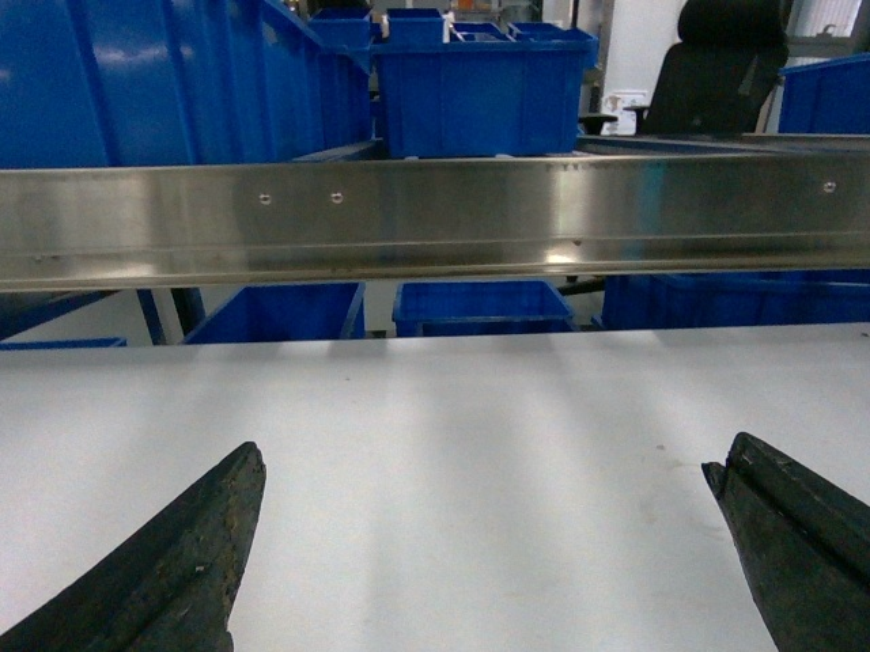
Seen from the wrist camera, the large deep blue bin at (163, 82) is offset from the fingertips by 22 cm to the left.
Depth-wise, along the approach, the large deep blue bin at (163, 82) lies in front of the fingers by 38 cm.
